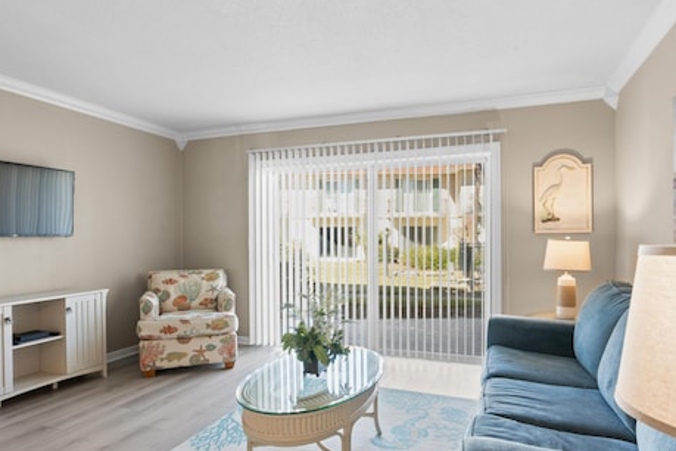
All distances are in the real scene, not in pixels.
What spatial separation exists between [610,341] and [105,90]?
4095 mm

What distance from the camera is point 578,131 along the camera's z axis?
3.97 meters

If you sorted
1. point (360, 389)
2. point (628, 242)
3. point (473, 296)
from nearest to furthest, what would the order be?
point (360, 389)
point (628, 242)
point (473, 296)

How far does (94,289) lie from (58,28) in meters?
2.28

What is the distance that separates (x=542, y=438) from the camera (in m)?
1.68

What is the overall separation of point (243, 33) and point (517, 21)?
164 cm

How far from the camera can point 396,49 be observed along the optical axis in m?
3.08

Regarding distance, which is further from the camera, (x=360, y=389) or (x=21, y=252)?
(x=21, y=252)

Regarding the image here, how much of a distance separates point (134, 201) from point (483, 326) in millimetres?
3811

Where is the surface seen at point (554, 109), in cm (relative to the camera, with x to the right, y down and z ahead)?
(192, -102, 404)

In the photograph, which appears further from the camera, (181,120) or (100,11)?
(181,120)

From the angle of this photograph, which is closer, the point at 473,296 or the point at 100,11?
the point at 100,11

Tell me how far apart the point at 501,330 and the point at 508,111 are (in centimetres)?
215

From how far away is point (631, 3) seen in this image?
2.53 meters

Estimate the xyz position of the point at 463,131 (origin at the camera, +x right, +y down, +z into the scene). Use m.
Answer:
(1.18, -0.88, 4.29)

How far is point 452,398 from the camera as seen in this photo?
3.33 m

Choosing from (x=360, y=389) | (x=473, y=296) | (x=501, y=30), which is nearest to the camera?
(x=360, y=389)

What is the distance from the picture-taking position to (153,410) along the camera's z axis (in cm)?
317

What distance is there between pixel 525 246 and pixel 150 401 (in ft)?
11.2

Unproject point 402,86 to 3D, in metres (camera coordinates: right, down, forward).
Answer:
(0.54, -1.15, 3.81)

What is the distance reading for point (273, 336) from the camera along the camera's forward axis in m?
5.00

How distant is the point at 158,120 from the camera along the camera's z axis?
192 inches

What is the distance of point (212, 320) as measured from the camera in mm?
4088
